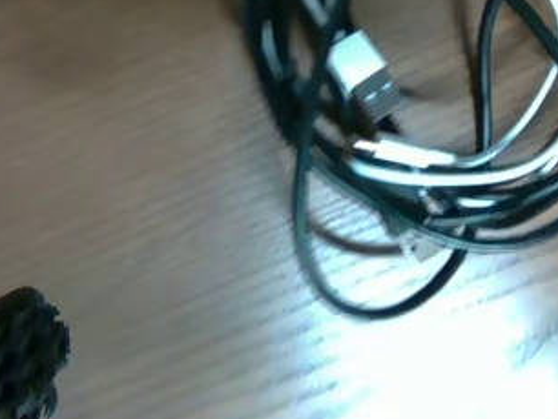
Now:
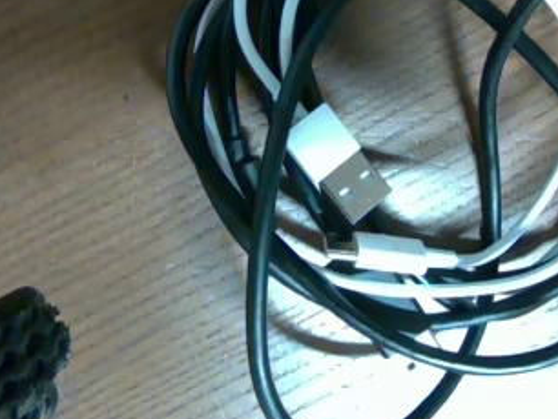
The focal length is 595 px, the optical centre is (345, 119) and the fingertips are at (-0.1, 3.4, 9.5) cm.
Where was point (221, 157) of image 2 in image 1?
[276, 72]
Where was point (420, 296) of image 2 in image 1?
[425, 186]
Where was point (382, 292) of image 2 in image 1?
[395, 179]
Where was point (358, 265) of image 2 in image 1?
[377, 155]
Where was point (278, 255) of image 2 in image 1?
[315, 149]
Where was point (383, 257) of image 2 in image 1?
[398, 149]
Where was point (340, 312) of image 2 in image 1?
[364, 193]
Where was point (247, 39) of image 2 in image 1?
out of view
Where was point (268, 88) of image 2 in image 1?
[317, 19]
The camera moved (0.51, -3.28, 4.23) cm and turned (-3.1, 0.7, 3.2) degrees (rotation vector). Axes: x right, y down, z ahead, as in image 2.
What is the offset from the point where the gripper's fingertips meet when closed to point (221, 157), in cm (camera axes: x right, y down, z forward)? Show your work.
In image 1: (276, 72)
Lens distortion: small
Without the rotation = (276, 72) rotated by (3.1, -0.7, -3.2) degrees = (265, 44)
Parallax in y = 44 - 157 = -113 px
Pixels from centre = 44 - 119 = -75 px
Depth = (focal length · move down - pixels from centre · move ahead) / parallax = (595 · (-3.28) - (-75) · 4.23) / (-113) = (-1951.6 - (-317.25)) / (-113) = -1634.35 / (-113) = 14.5 cm
Right of the camera = (x - centre x) · depth / focal length = (221 - 345) · 14.5 / 595 = -3.0 cm
Down from the camera = (y - centre y) · depth / focal length = (157 - 119) · 14.5 / 595 = 0.9 cm
From the fingertips = (right, down, depth) - fingertips = (-3.0, 0.9, 14.5) - (-0.1, 3.4, 9.5) = (-2.9, -2.5, 5.0) cm
Would closing now pinch that exact spot? no
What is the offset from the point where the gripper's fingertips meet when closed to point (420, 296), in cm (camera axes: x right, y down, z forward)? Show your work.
In image 1: (425, 186)
Lens distortion: small
Without the rotation = (425, 186) rotated by (3.1, -0.7, -3.2) degrees = (420, 149)
Parallax in y = 149 - 296 = -147 px
Pixels from centre = 149 - 119 = 30 px
Depth = (focal length · move down - pixels from centre · move ahead) / parallax = (595 · (-3.28) - 30 · 4.23) / (-147) = (-1951.6 - 126.9) / (-147) = -2078.5 / (-147) = 14.1 cm
Right of the camera = (x - centre x) · depth / focal length = (420 - 345) · 14.1 / 595 = 1.8 cm
Down from the camera = (y - centre y) · depth / focal length = (296 - 119) · 14.1 / 595 = 4.2 cm
From the fingertips = (right, down, depth) - fingertips = (1.8, 4.2, 14.1) - (-0.1, 3.4, 9.5) = (1.9, 0.8, 4.6) cm
Would closing now pinch that exact spot? no
